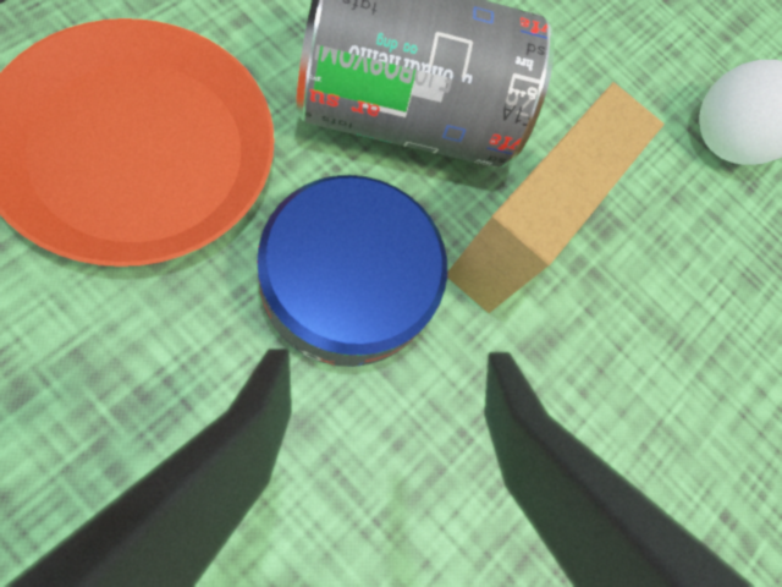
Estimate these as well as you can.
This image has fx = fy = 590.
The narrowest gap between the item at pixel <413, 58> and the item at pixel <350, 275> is 24mm.
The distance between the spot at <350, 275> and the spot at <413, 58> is 98mm.
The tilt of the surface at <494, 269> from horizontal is 90°.
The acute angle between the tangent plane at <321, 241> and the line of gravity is 90°.
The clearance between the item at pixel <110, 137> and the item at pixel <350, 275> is 13mm.
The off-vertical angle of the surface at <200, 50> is 48°.
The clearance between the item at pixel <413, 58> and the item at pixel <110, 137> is 13mm.
